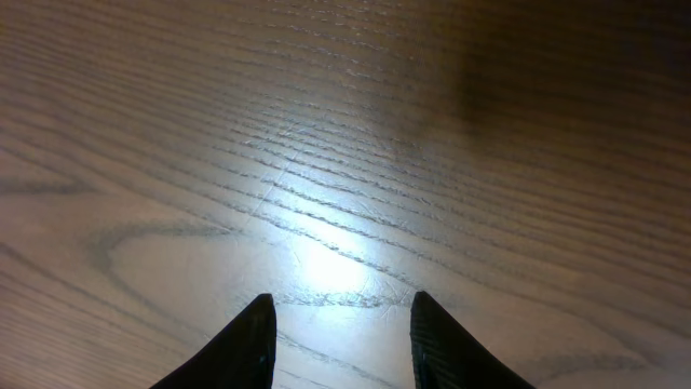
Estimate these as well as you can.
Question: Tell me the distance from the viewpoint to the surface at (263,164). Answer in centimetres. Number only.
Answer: 16.0

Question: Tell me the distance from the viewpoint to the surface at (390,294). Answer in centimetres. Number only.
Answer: 16.8

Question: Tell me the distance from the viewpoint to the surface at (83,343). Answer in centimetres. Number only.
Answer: 22.7

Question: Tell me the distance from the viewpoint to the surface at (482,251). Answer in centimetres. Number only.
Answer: 15.1

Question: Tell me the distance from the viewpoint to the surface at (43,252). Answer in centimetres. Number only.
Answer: 20.8

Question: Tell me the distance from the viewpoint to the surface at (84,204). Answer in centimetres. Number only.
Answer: 19.0

